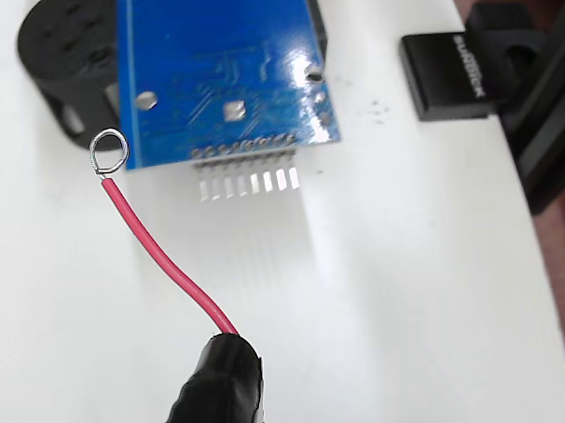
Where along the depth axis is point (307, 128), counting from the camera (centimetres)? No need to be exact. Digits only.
25
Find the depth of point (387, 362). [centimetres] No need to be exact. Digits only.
30
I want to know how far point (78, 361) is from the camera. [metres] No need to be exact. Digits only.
0.30
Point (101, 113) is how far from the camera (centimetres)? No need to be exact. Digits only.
30
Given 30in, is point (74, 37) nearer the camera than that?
Yes.
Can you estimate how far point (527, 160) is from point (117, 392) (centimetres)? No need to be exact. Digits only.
24
